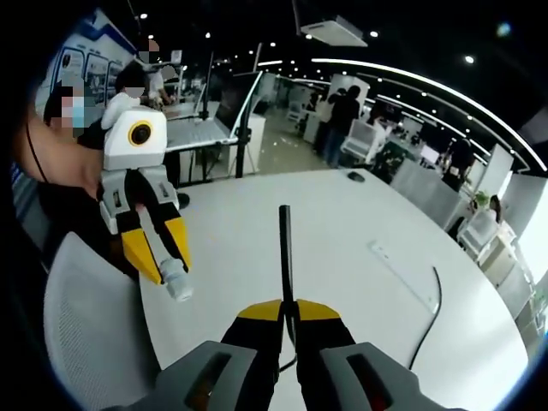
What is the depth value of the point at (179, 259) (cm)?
13.2

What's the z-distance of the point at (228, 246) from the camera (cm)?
39.4

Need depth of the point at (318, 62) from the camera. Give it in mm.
3890

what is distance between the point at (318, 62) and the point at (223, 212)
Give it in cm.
572.9

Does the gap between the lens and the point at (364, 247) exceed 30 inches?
no

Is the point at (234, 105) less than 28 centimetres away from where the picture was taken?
no

